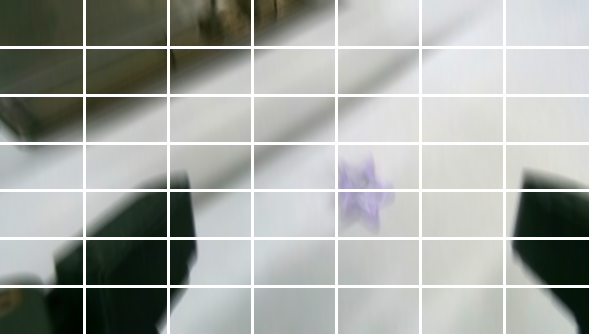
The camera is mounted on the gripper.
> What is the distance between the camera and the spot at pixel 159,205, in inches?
I'd estimate 3.0 inches.
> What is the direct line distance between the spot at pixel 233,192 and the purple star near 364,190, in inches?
Looks like 2.3 inches.
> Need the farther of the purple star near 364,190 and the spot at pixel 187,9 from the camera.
I'd go with the purple star near 364,190.
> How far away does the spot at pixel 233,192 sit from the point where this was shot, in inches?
Depth: 6.3 inches.
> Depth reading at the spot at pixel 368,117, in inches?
It's roughly 7.2 inches from the lens.
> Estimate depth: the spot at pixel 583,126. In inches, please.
Roughly 6.9 inches.
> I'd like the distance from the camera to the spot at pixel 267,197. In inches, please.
The depth is 6.3 inches.
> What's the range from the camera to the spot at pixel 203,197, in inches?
Its depth is about 6.3 inches.
